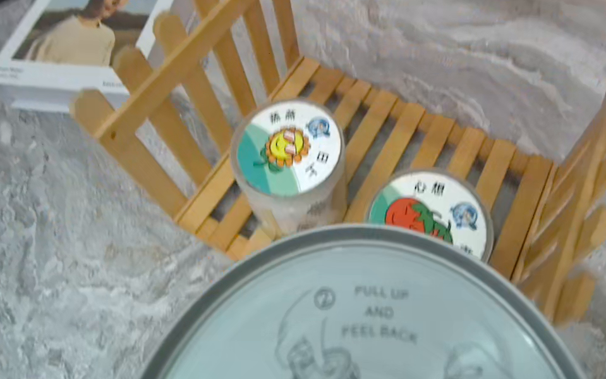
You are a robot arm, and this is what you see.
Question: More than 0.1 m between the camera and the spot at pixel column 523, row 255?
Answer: yes

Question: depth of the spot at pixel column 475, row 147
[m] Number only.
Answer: 0.386

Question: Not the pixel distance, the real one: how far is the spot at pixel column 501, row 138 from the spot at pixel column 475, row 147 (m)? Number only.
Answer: 0.045

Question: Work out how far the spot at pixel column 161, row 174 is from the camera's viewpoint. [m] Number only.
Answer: 0.356

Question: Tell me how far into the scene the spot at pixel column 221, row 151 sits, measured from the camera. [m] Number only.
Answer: 0.411

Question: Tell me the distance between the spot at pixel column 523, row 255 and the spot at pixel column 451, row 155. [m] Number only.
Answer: 0.113

